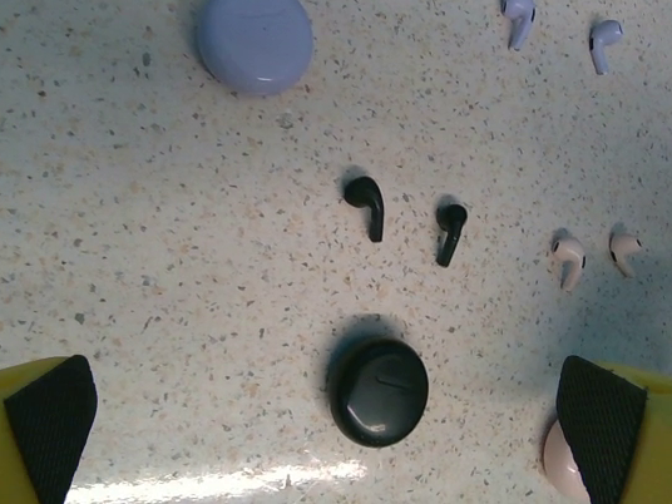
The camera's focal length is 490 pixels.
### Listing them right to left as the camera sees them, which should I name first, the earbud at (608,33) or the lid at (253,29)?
The earbud.

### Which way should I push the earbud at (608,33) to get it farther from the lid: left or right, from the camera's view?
Right.

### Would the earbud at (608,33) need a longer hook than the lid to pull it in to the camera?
Yes.

